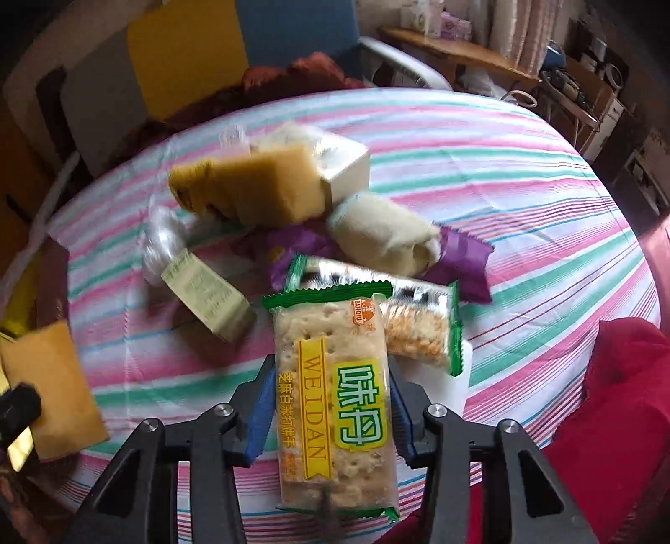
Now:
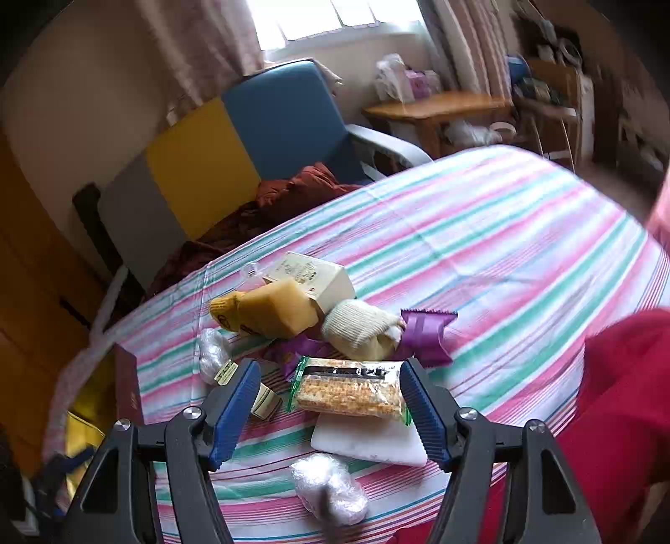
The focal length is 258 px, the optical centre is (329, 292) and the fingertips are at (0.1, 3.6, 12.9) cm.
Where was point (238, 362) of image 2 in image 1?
[199, 254]
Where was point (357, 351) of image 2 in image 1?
[384, 259]
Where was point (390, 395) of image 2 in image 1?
[436, 330]
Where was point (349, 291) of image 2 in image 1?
[366, 183]
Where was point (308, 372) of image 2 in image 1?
[309, 279]
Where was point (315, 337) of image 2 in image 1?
[317, 231]
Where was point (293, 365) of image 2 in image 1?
[283, 266]
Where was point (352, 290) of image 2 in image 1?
[368, 184]
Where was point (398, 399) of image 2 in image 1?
[445, 337]
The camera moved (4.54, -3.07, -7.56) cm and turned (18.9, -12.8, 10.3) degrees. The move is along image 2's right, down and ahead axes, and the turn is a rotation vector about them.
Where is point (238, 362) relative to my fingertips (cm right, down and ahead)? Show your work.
Match in image 1: (199, 254)
Lens distortion: too large to triangulate
Depth ≈ 30.1 cm
Right of the camera ≈ -11.4 cm
Down from the camera ≈ 8.8 cm
Offset = (right, down, depth) − fingertips = (-11.4, 8.8, 30.1) − (0.1, 3.6, 12.9) = (-11.5, 5.2, 17.2) cm
Is that point where the fingertips would close? no
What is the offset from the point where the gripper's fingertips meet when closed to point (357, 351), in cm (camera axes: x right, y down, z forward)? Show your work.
Match in image 1: (384, 259)
Lens distortion: small
Corrected for the turn = (384, 259) rotated by (-18.9, 12.8, -10.3) degrees = (450, 330)
Shift in x = 450 − 357 = 93 px
Pixels from centre = 450 − 329 = 121 px
Depth = (focal length × move right − pixels from centre × move ahead) ÷ shift = (258 × 4.54 − 121 × (-7.56)) ÷ 93 = (1171.32 − (-914.76)) ÷ 93 = 2086.08 ÷ 93 = 22.4 cm
Right of the camera ≈ 2.5 cm
Down from the camera ≈ 5.3 cm
Offset = (right, down, depth) − fingertips = (2.5, 5.3, 22.4) − (0.1, 3.6, 12.9) = (2.4, 1.7, 9.5) cm
Is that point where the fingertips would close? no
